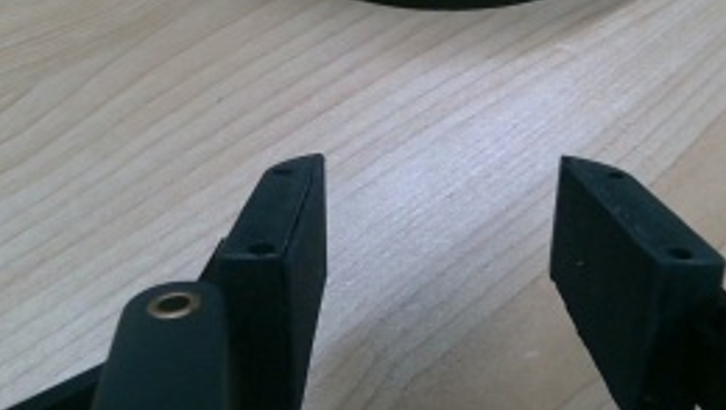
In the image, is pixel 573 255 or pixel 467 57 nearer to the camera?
pixel 573 255

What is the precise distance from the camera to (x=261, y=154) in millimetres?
147

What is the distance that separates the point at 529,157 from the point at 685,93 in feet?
0.154

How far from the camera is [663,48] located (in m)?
0.159

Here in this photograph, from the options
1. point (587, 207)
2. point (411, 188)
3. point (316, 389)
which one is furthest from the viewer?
point (411, 188)

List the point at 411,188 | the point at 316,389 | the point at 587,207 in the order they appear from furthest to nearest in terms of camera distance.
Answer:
the point at 411,188 > the point at 316,389 > the point at 587,207

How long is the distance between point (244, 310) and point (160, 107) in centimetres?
9.8

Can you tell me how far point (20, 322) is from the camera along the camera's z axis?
0.128m

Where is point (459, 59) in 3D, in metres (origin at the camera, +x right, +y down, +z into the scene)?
(0.026, -0.039, 0.160)

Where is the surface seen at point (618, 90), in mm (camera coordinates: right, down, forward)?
(66, -30, 152)

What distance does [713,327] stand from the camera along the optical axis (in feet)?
0.226

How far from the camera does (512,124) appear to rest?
14.9 cm

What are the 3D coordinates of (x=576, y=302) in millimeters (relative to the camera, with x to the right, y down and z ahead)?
(32, 15, 92)

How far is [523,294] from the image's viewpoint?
0.126 meters

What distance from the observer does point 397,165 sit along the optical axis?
0.471 ft

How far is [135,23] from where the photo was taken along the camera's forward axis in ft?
0.561

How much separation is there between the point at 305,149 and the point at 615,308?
0.087 metres

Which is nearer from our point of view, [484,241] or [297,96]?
[484,241]

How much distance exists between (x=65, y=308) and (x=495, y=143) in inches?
4.02

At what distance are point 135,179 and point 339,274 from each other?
5.5cm

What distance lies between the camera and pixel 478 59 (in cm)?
16.0

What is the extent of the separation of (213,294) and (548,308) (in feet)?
0.257

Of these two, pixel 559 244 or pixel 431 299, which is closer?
pixel 559 244
